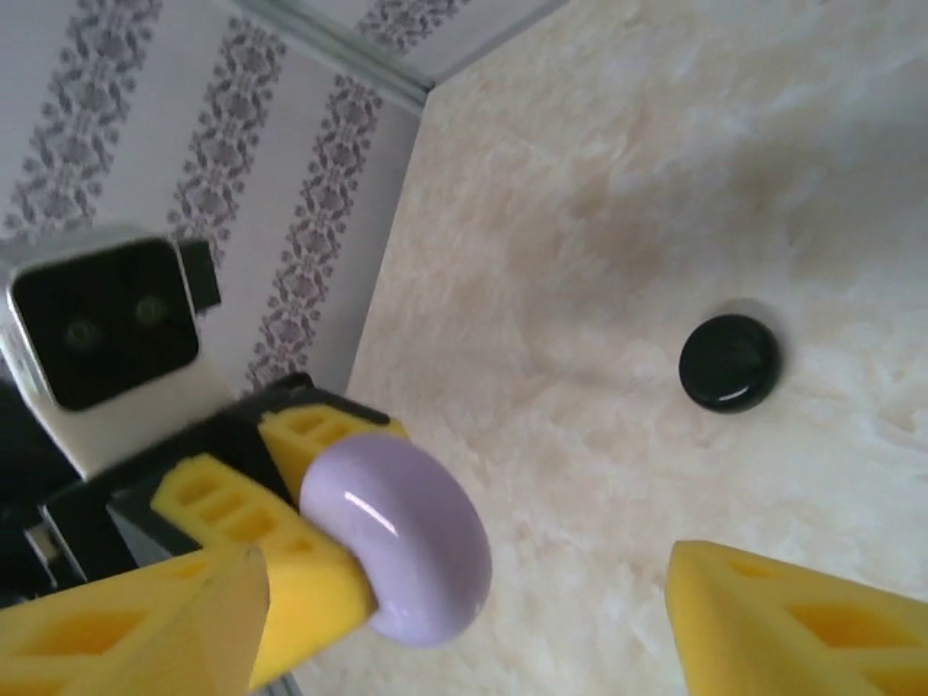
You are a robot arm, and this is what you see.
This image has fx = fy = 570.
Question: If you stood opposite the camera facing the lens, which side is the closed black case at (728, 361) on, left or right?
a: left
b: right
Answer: a: left

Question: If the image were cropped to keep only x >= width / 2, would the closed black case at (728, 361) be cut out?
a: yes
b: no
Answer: b: no

